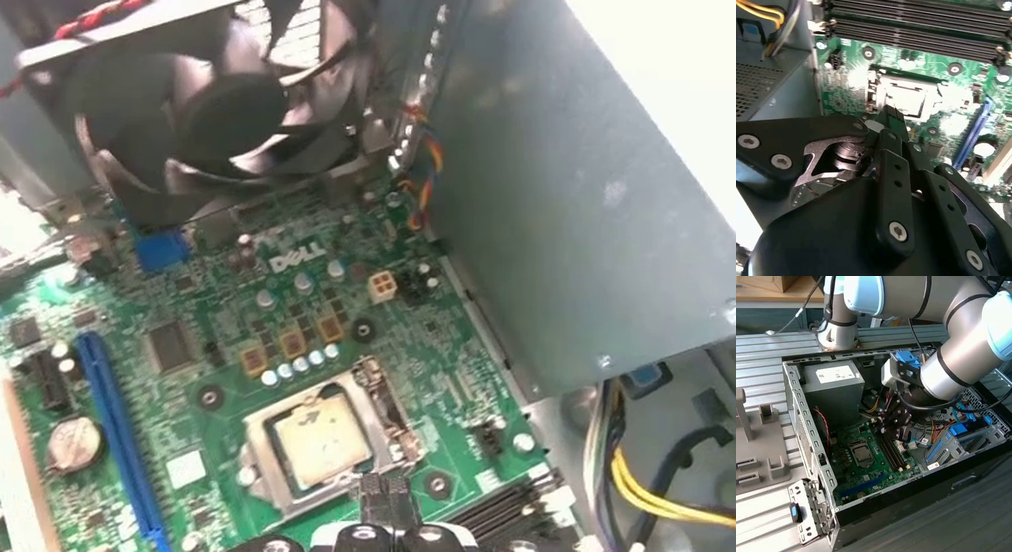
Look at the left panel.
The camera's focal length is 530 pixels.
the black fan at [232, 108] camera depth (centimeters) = 16
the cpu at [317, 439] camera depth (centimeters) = 22
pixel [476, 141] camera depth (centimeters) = 21
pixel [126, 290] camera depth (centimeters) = 25
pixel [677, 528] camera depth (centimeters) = 24
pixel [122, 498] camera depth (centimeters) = 21
